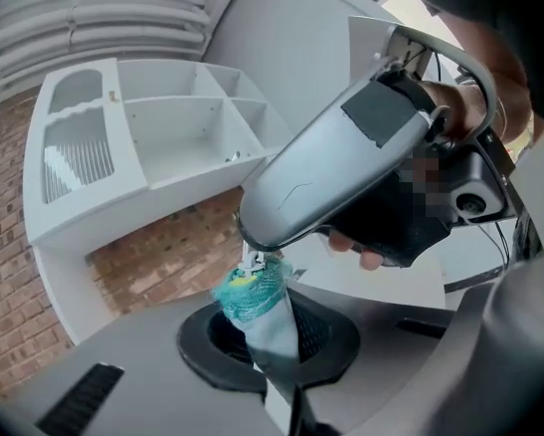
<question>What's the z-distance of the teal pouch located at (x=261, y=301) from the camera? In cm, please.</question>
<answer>~5.6 cm.</answer>
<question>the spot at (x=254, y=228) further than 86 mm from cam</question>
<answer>No.</answer>
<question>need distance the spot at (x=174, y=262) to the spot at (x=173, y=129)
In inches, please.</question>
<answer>~21.6 in.</answer>
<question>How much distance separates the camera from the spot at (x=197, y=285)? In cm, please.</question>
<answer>~54.1 cm.</answer>
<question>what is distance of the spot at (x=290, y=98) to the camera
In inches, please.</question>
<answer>~29.4 in.</answer>
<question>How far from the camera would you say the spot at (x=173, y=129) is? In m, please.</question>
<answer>~0.493 m.</answer>
